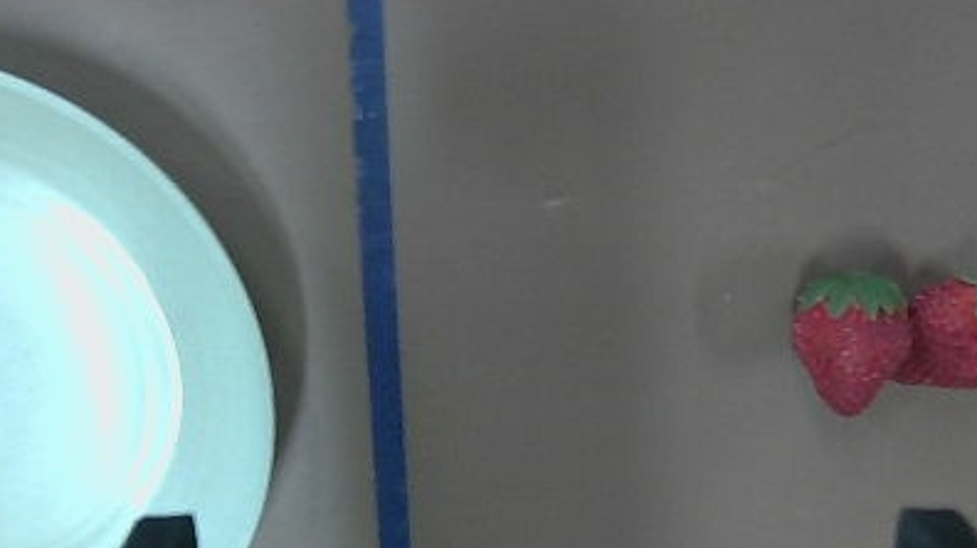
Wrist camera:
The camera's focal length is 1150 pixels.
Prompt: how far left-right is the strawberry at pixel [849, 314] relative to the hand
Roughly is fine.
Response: It comes to 91 mm right.

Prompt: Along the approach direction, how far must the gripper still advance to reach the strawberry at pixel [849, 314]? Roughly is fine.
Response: I'd say 160 mm.

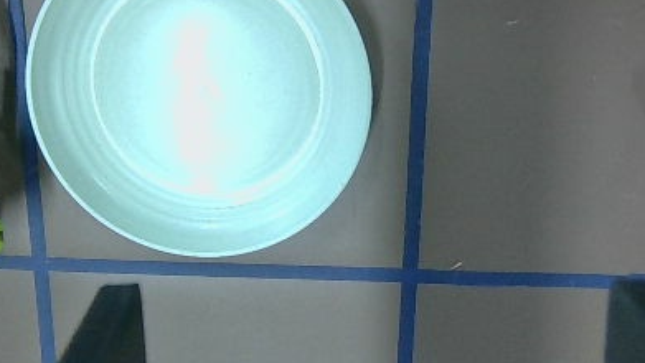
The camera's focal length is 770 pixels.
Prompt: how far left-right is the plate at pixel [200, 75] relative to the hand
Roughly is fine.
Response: It comes to 88 mm left.

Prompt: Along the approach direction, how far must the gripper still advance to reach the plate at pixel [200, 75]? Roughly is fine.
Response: I'd say 299 mm.

